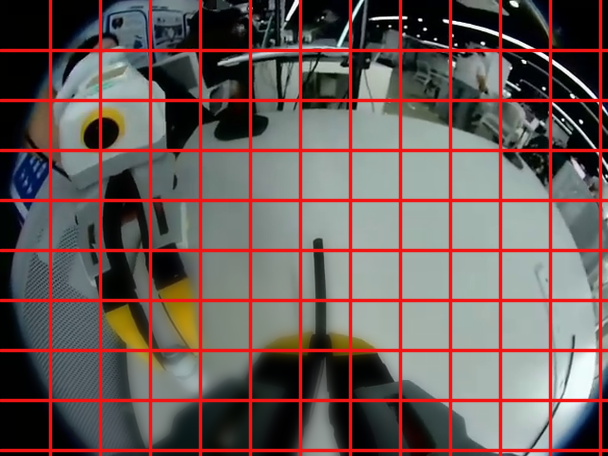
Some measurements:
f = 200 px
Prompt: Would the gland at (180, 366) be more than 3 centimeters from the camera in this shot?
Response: Yes

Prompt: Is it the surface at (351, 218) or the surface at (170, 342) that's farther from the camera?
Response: The surface at (351, 218)

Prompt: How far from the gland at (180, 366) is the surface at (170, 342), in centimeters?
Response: ~7.4 centimeters

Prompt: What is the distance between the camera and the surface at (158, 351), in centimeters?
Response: ~8.0 centimeters

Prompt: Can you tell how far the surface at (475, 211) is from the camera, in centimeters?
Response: ~23.3 centimeters

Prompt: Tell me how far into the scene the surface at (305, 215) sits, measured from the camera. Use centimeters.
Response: ~21.0 centimeters

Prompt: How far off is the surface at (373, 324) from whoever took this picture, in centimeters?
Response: ~14.9 centimeters

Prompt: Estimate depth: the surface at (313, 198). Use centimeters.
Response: ~22.4 centimeters

